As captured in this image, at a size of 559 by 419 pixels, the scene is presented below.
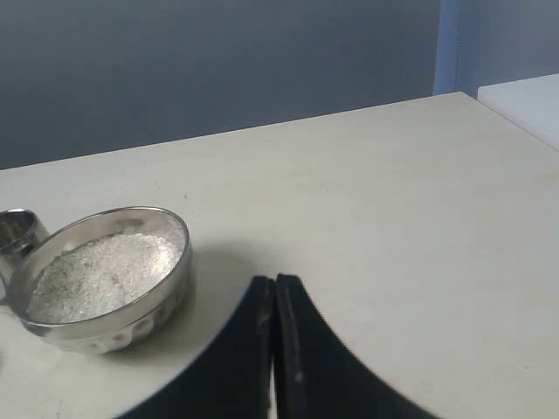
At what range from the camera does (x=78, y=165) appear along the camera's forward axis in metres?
0.675

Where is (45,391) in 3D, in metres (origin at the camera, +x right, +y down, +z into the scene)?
(-0.174, 0.149, 0.324)

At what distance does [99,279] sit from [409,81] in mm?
815

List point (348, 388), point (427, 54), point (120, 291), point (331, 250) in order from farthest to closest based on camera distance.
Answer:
1. point (427, 54)
2. point (331, 250)
3. point (120, 291)
4. point (348, 388)

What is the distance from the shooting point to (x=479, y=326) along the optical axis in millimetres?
323

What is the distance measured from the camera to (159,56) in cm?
84.9

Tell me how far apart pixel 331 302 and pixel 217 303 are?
0.326 ft

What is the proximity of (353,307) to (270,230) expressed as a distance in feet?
0.454

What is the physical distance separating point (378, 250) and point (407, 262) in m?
0.030

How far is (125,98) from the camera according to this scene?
87.8 centimetres

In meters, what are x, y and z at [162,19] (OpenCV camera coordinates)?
(-0.220, -0.324, 0.817)

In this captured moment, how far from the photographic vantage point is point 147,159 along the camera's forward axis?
0.659 metres

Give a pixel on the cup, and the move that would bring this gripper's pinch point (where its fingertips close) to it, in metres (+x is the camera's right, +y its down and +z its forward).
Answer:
[17,230], offset (-0.245, 0.005, 0.289)

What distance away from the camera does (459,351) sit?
30.8cm

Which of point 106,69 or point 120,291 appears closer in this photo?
point 120,291

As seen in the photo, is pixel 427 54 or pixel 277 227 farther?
pixel 427 54

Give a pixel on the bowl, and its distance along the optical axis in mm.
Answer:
(100,275), 372 mm

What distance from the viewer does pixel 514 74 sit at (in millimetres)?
898

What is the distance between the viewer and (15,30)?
787 mm
